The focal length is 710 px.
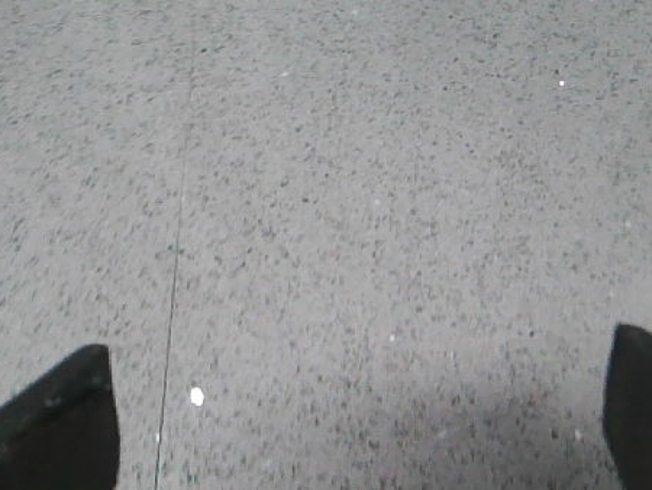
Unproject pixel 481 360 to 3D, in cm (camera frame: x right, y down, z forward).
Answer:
(6.5, 4.8, 29.9)

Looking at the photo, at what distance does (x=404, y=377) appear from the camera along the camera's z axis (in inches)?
11.73

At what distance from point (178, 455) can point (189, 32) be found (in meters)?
0.230

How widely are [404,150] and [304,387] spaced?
0.128 m

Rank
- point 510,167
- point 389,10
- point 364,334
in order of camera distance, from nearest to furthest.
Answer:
point 364,334 < point 510,167 < point 389,10

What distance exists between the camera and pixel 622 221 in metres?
0.326

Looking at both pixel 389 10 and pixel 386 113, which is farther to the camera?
pixel 389 10

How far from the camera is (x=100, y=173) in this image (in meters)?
0.356

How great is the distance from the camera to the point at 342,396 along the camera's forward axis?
29.6cm

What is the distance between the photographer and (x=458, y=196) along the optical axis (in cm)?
33.8

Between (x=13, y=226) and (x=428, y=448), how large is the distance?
215 mm

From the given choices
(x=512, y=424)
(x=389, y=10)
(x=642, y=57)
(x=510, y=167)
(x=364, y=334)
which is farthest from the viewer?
(x=389, y=10)

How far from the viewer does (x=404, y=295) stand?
31.5cm

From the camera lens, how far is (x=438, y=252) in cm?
32.4

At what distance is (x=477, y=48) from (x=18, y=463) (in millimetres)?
344

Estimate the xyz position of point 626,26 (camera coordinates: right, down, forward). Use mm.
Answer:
(166, -120, 384)

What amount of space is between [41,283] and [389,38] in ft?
0.714

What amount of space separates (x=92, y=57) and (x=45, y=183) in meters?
0.083

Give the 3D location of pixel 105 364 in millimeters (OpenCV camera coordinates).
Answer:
(-34, 18, 112)

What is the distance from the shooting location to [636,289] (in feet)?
1.018

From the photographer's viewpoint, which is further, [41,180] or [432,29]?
[432,29]

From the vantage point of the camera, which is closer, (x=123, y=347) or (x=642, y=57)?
(x=123, y=347)

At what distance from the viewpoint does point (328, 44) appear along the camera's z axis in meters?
0.389
